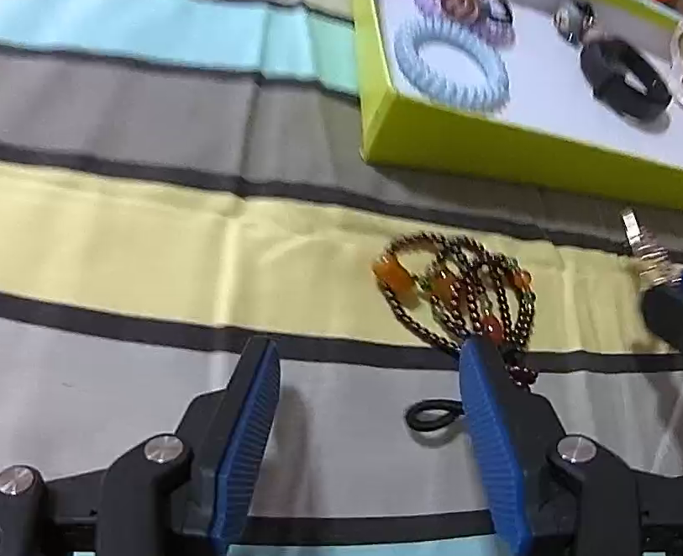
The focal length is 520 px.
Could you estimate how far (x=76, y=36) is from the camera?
174 millimetres

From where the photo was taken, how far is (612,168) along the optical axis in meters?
0.18

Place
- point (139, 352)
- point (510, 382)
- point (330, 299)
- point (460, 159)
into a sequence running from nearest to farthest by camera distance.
point (510, 382), point (139, 352), point (330, 299), point (460, 159)

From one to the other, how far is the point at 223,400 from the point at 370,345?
6.3 centimetres

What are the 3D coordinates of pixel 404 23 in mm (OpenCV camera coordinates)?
(28, -117, 216)

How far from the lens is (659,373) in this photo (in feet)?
0.58

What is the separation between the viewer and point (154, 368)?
134mm

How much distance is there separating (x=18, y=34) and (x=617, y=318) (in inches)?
10.64

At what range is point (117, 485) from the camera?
7.3cm

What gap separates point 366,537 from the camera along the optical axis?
5.04 inches

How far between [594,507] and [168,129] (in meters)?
0.16

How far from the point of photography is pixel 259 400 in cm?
10.5

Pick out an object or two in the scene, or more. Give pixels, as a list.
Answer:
- bead bracelet (463, 299)

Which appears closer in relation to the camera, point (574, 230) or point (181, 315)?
point (181, 315)

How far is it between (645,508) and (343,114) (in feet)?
0.54

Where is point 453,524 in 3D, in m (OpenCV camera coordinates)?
(0.031, 0.072, 0.135)

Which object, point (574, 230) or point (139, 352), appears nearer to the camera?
point (139, 352)

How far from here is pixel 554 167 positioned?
18.5 centimetres
